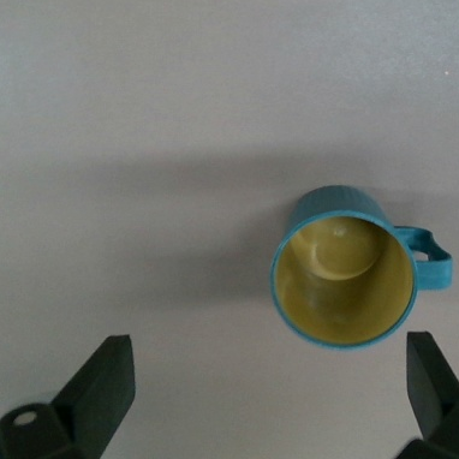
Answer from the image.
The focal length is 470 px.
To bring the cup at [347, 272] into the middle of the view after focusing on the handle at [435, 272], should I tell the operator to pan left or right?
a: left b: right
a: left
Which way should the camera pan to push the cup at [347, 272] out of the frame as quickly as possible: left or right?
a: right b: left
b: left
